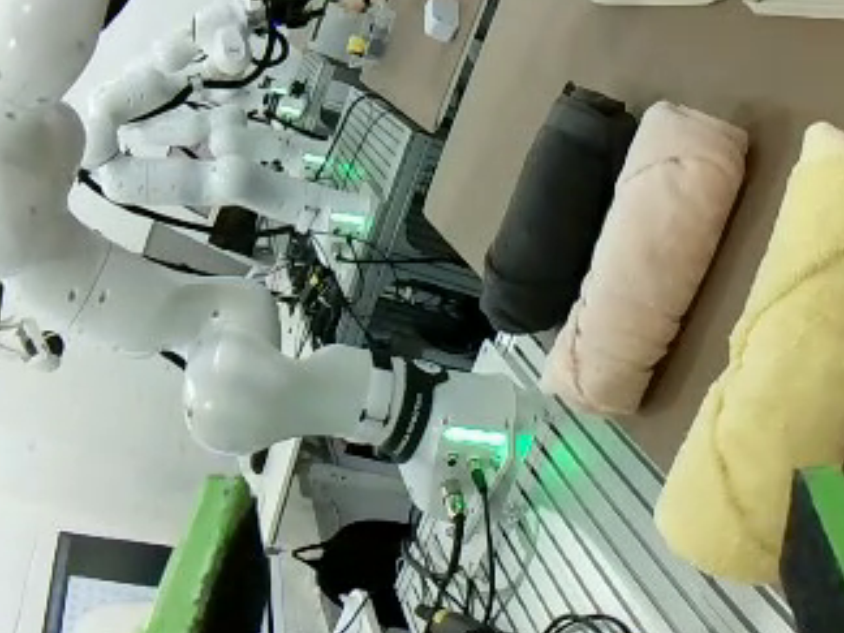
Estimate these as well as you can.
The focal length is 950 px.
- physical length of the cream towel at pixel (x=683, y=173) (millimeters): 209
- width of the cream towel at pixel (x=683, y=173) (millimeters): 72
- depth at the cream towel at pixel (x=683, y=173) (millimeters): 590
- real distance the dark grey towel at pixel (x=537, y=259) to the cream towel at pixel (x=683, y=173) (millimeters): 203
